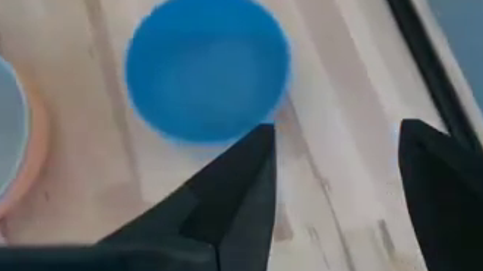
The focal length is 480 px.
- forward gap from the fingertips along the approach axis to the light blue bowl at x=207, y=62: 36.9 centimetres
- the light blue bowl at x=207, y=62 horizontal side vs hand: left
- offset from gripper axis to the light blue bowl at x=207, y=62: left: 10.3 centimetres and down: 11.2 centimetres
